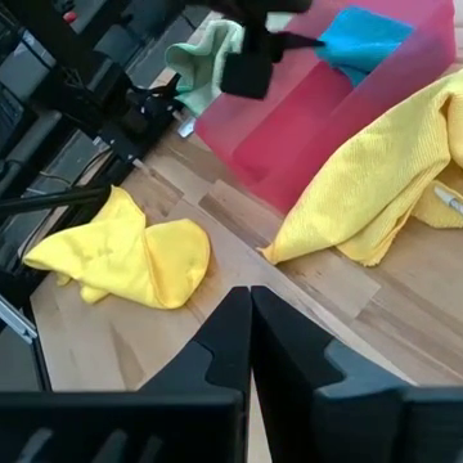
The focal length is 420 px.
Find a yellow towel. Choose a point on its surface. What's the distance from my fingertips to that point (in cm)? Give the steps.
Where the fingertips would meet: pixel (254, 304), depth ≈ 10.9 cm
Yellow towel: pixel (138, 263), depth ≈ 54.9 cm
Ahead = object depth - fingertip depth = 54.9 - 10.9 = 44.0 cm
Right of the fingertips ≈ -11.0 cm
Down from the fingertips ≈ 2.0 cm
Total distance = √(ahead² + right² + down²) = √(44.0² + (-11.0)² + 2.0²) = 45.4 cm
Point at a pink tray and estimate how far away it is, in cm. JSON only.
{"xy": [275, 135], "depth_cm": 53.0}
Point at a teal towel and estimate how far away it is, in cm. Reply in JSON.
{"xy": [364, 36], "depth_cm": 45.5}
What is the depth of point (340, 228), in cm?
36.9
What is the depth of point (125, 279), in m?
0.552
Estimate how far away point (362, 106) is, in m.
0.396
